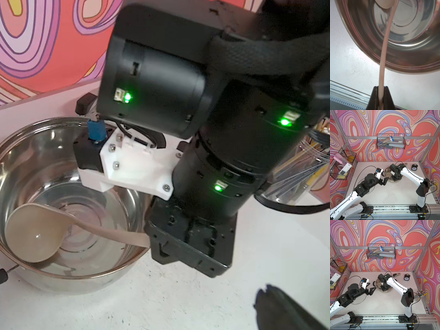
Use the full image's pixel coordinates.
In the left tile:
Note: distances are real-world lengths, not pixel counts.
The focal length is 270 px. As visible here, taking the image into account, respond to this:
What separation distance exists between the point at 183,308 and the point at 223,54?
0.389m

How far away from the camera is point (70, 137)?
0.449 metres

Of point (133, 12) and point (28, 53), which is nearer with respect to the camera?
point (133, 12)

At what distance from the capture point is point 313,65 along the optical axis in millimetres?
131

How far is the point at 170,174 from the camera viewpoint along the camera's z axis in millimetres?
224

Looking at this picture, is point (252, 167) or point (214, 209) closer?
point (252, 167)

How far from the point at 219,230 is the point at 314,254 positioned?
44.5 centimetres

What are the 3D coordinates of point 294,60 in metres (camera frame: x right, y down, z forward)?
(0.057, -0.044, 0.129)

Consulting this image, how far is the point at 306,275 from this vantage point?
53.7 centimetres

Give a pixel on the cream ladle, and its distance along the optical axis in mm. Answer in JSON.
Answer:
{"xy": [33, 234], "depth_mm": 358}

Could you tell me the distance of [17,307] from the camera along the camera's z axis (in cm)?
35.4

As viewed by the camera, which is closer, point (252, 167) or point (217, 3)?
point (217, 3)

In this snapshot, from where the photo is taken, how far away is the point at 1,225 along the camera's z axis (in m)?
0.348

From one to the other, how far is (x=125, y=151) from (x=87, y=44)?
1.910 ft

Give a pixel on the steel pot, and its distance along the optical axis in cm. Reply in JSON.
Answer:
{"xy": [23, 161], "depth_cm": 40.3}

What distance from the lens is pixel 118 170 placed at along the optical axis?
0.230 m

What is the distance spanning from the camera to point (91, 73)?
767 millimetres

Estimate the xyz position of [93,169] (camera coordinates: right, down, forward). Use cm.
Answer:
(-6.4, 0.3, 23.3)

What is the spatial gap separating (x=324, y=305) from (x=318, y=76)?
49.3 centimetres
